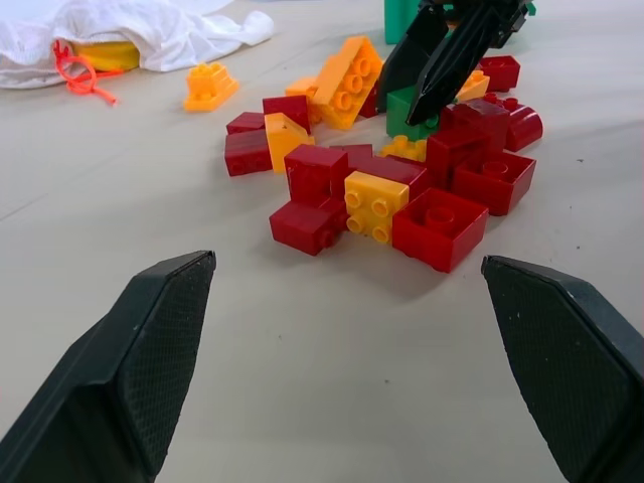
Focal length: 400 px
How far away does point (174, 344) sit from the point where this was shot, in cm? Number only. 7.3
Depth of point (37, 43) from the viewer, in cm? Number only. 47.9
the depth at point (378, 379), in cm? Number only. 14.4
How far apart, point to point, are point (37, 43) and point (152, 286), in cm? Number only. 57.4
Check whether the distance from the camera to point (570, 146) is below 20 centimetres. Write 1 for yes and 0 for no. 0
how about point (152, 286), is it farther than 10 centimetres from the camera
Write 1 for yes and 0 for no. 0
